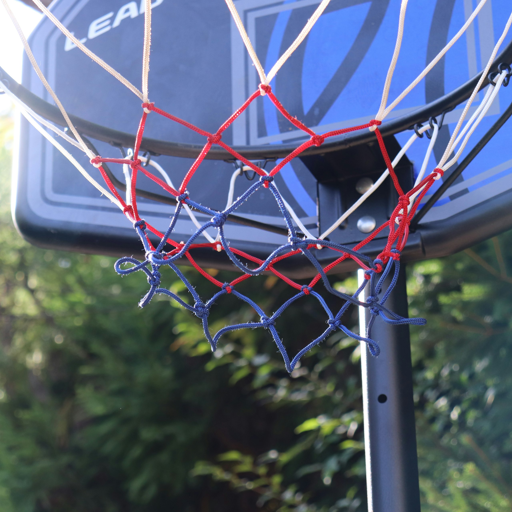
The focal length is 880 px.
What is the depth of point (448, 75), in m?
0.826
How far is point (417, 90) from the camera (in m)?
0.835
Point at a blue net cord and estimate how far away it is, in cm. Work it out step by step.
Position in the image: (291, 247)
Edges: (116, 261), (423, 318)
Apparent span = √((423 − 116)² + (318 − 261)²) = 312 px
Actual span ≈ 25.0 cm
Distance from the camera = focal length × actual span ÷ apparent span = 880 × 25.0 ÷ 312 = 70.5 cm
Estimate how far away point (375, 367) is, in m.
0.815
